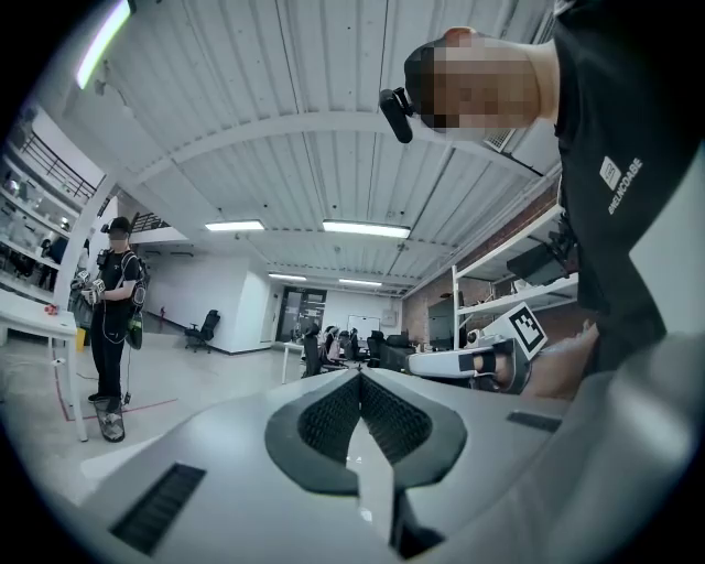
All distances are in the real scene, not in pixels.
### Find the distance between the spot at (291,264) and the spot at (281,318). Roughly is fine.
Roughly 1.7 metres.

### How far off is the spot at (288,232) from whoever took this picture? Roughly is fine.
Roughly 3.0 metres.

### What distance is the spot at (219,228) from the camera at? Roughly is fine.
Roughly 2.3 metres.

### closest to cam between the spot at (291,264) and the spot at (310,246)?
The spot at (310,246).

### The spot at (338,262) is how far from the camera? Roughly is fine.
Roughly 4.4 metres.

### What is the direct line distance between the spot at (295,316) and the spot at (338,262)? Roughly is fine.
Roughly 2.1 metres.

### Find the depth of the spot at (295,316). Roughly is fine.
Roughly 4.8 metres.

